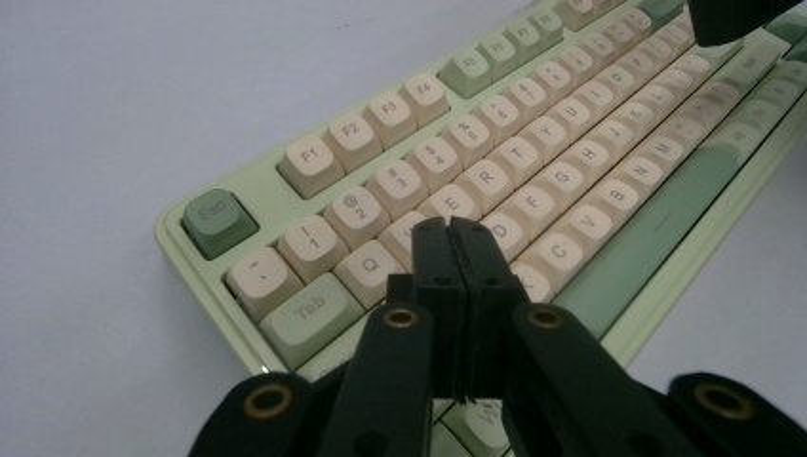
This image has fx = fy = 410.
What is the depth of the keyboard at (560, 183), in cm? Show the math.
Physical size: about 24.4 cm
Opposite edges: (174, 205), (770, 172)
Size in the image = sqrt((770 - 174)^2 + (205 - 172)^2) = 597 px
Depth = focal length * physical size / size in the image = 410 * 24.4 / 597 = 16.8 cm
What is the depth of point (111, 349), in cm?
14.5
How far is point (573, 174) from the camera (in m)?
0.160
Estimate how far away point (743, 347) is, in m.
0.156
